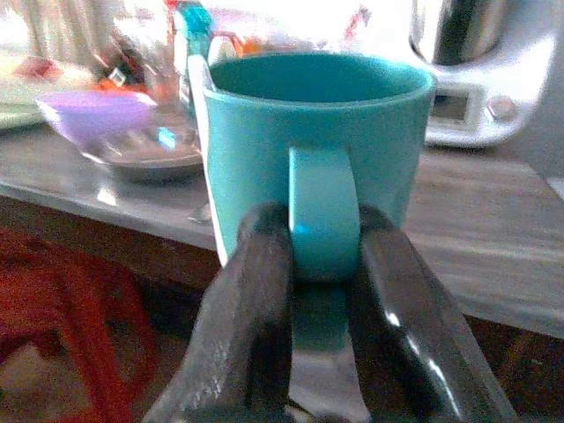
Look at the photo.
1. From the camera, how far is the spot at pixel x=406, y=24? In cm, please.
It's 62.5cm away.
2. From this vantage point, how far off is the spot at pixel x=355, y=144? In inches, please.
Somewhere near 3.5in.
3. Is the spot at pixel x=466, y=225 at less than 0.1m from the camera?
no
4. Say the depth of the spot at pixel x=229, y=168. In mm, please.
About 103mm from the camera.
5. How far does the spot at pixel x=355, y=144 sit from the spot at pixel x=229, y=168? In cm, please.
It comes to 3.6cm.
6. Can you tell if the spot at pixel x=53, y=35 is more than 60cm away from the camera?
yes
